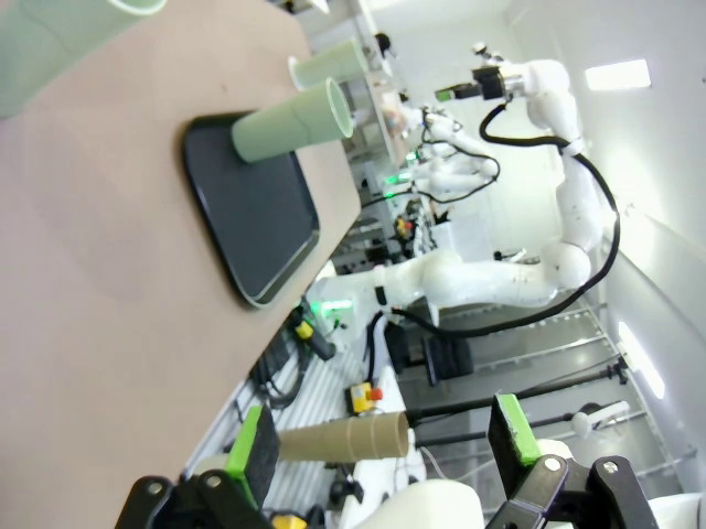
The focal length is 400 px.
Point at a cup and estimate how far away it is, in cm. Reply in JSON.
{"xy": [312, 118], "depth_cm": 50.0}
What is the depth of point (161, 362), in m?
0.342
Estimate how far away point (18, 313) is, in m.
0.210
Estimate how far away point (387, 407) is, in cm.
123.6
